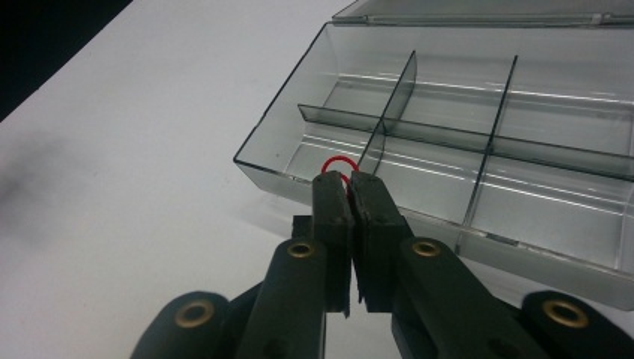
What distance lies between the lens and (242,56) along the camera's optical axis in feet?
1.049

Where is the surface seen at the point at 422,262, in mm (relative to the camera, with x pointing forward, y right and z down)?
(66, 21, 17)

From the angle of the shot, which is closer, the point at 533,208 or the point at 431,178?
the point at 533,208

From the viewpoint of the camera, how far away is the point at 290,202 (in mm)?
208

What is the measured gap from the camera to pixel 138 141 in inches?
11.77

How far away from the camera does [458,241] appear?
13.7cm

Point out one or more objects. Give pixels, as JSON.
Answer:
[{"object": "smoky clear box", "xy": [479, 141]}, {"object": "red ring", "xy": [338, 165]}]

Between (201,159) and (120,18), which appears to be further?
(120,18)

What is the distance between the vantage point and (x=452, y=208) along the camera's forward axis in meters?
0.171

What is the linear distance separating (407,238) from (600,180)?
0.465ft

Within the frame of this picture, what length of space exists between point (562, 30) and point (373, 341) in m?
0.180

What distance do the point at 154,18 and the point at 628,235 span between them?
0.529 metres

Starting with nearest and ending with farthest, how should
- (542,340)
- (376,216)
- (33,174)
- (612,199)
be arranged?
(542,340) → (376,216) → (612,199) → (33,174)

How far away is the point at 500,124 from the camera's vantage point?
0.188m

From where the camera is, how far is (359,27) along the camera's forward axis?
0.216 metres

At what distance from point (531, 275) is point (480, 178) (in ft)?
0.166

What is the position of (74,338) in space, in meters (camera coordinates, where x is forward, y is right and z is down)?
(0.204, -0.153, 0.101)

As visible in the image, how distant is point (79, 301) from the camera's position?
0.718ft
